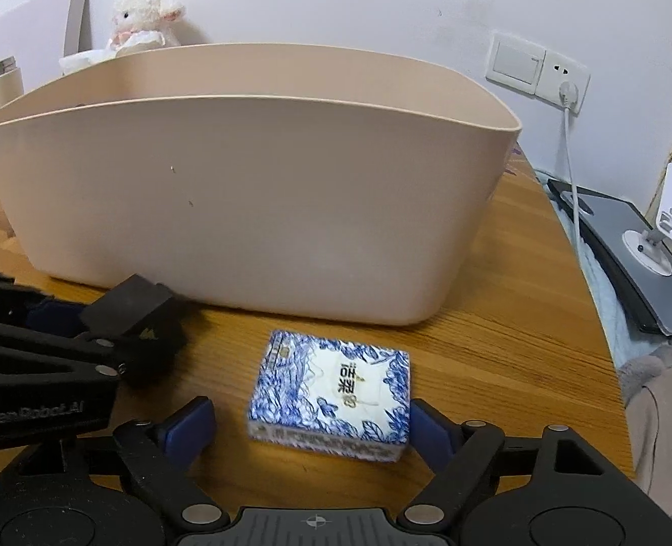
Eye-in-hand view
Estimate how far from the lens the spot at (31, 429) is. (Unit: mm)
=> 64
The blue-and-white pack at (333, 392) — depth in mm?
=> 143
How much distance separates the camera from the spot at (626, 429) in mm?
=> 160
